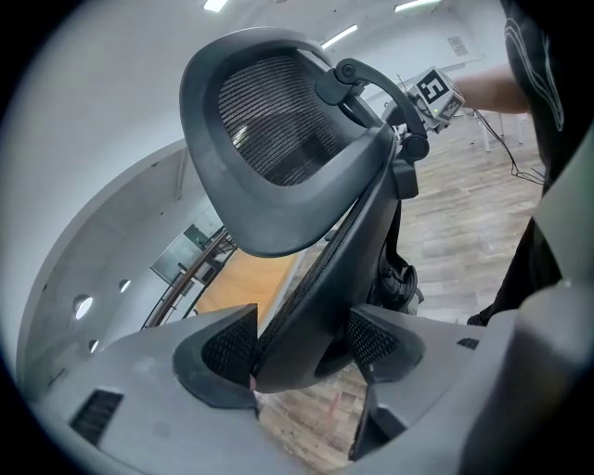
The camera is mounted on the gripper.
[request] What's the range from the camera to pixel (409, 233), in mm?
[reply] 1254 mm
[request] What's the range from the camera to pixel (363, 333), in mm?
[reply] 82 mm
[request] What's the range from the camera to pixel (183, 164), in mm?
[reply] 3398 mm
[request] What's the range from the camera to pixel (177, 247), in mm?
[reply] 4965 mm
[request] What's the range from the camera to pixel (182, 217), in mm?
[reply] 4725 mm
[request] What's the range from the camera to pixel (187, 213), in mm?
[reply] 4839 mm
